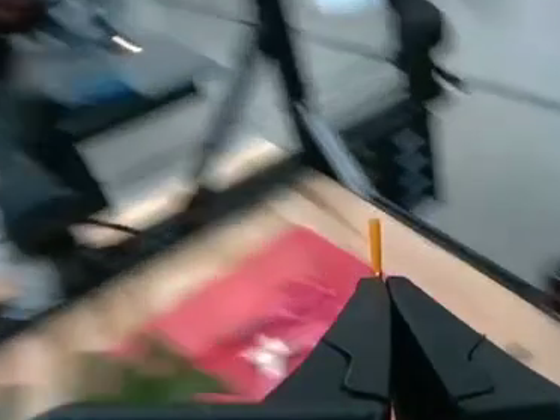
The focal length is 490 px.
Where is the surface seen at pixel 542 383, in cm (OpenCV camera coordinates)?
(3.3, 2.2, 5.8)

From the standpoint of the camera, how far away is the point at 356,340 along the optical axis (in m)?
0.073

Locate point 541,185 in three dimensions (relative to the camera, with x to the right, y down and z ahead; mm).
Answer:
(1061, -98, 1861)

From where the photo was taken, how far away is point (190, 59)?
118.0 centimetres

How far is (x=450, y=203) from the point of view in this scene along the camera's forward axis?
192.9 centimetres

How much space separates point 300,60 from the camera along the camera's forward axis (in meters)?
0.672

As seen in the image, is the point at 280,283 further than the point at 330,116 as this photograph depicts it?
No

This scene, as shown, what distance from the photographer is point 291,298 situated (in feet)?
1.807

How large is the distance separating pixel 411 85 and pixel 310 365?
811 mm

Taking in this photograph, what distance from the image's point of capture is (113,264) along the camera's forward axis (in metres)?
0.681

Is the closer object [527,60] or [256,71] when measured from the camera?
[256,71]

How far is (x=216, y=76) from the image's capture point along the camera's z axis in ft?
3.569

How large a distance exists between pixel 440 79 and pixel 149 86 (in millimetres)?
616

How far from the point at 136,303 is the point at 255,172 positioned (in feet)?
0.877

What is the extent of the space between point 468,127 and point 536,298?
6.893ft

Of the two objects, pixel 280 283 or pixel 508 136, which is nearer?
pixel 280 283

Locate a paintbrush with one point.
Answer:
(374,249)

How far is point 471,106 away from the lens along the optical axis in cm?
251.6
